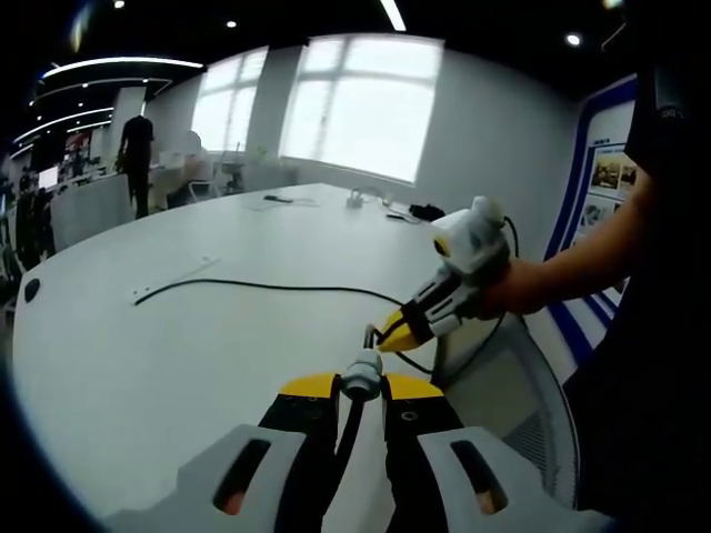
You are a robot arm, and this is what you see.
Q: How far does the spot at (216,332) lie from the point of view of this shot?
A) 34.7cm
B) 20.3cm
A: A
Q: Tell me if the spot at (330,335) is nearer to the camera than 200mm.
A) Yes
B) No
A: B
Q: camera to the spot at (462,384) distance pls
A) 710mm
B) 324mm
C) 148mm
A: B
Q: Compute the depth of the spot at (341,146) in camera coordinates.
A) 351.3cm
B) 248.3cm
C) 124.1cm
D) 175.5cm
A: B
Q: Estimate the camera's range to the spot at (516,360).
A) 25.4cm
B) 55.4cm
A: A
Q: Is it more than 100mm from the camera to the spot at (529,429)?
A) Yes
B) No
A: A
